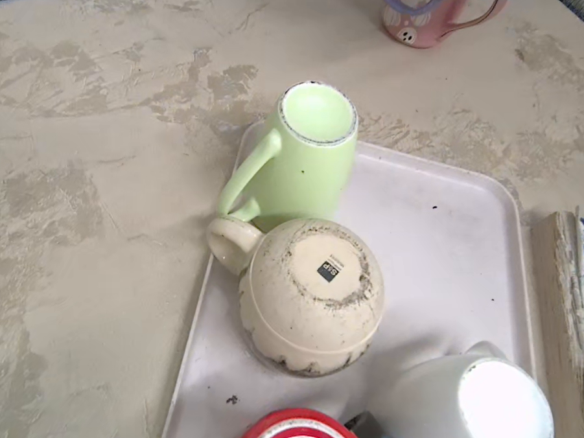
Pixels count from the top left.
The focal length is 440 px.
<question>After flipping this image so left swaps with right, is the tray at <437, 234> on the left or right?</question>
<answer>left</answer>
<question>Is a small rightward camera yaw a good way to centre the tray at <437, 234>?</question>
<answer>yes</answer>
